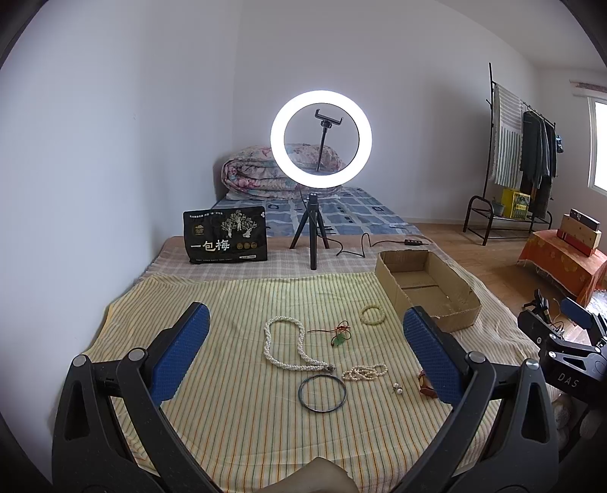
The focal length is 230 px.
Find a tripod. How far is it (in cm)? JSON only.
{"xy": [313, 212], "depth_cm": 63.8}
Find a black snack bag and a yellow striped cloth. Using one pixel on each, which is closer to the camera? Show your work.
Black snack bag: at (216, 235), depth ≈ 61.0 cm
Yellow striped cloth: at (235, 410), depth ≈ 25.1 cm
Depths: 25.1 < 61.0
Answer: yellow striped cloth
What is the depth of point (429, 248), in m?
0.74
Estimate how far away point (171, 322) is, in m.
0.39
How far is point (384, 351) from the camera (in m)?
0.36
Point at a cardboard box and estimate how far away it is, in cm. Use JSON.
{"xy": [414, 278], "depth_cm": 56.4}
